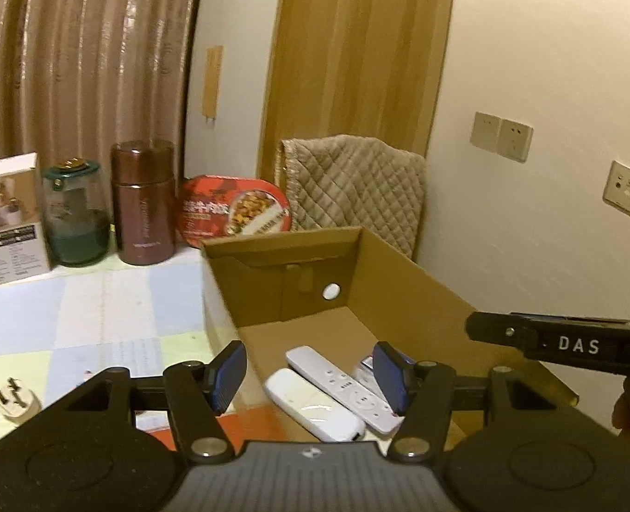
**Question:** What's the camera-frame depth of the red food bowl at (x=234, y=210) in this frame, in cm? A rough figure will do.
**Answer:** It's 59 centimetres away.

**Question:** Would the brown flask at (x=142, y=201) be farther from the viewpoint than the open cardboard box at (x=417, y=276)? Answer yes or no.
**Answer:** yes

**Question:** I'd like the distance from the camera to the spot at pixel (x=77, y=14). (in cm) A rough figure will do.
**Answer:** Somewhere near 84 centimetres.

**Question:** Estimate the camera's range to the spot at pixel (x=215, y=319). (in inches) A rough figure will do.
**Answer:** The spot at pixel (x=215, y=319) sits about 12 inches away.

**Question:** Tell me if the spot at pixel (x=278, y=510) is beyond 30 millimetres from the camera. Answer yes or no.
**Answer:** yes

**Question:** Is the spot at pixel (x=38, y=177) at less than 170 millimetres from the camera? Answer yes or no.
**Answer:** no

